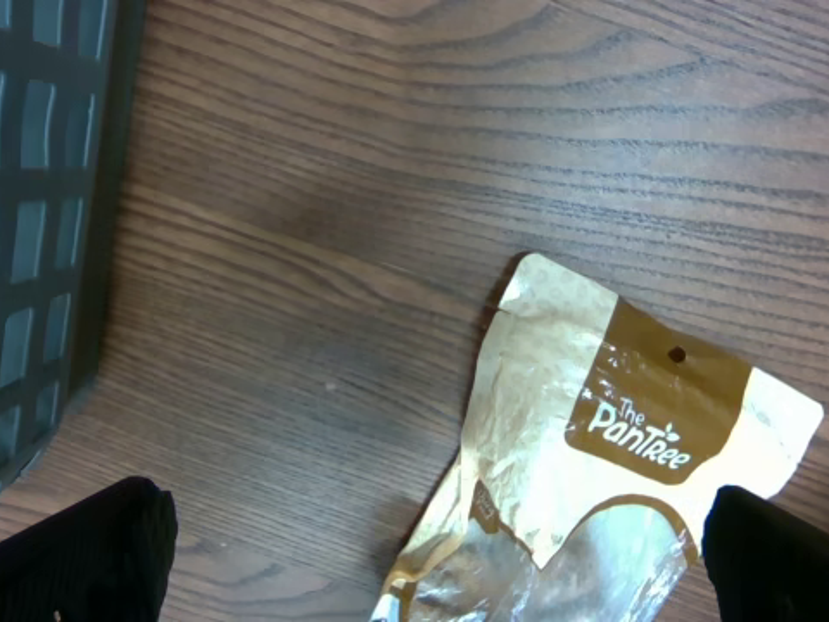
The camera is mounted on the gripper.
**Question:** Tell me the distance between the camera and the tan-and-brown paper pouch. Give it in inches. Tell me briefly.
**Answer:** Maybe 8.9 inches.

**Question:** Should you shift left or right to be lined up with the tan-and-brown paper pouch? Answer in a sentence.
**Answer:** That's right.

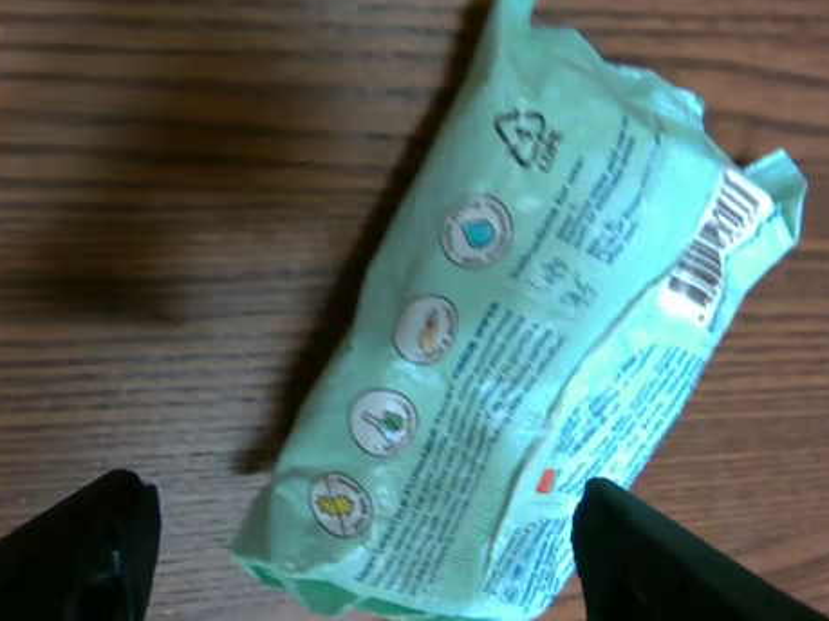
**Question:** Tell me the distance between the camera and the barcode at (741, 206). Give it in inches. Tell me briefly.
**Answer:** Maybe 4.4 inches.

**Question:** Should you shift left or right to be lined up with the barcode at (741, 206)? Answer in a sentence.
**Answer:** That's right.

